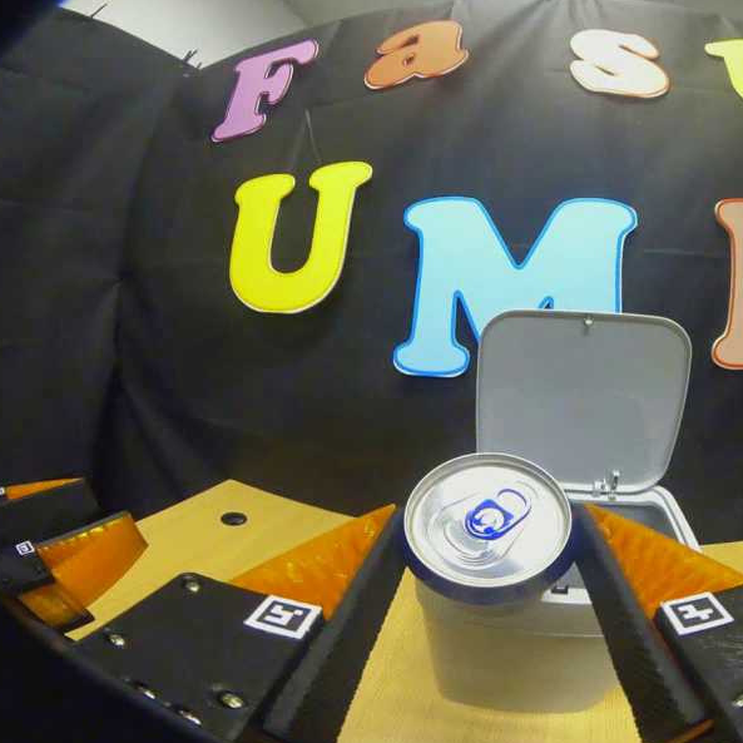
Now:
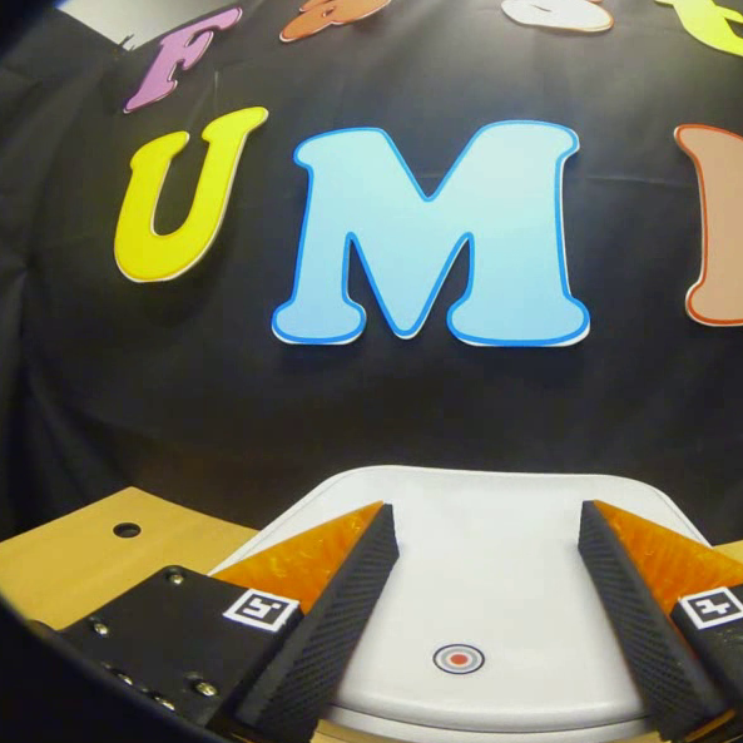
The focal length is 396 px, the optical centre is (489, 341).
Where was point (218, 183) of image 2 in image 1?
[334, 233]
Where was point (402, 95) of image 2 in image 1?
[490, 164]
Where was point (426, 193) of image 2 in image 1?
[517, 262]
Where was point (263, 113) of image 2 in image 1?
[368, 169]
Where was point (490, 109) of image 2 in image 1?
[565, 184]
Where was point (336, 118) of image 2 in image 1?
[434, 182]
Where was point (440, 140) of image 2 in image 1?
[524, 213]
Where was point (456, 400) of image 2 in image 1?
hidden
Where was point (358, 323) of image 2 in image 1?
[464, 362]
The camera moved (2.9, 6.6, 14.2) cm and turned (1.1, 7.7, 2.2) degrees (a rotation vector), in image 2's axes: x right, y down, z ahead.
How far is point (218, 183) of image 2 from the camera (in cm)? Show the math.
In image 1: (334, 233)
Lens distortion: too large to triangulate
Estimated depth ≈ 40.2 cm
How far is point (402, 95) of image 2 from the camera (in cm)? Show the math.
In image 1: (490, 164)
Lens distortion: too large to triangulate
Estimated depth ≈ 40.7 cm
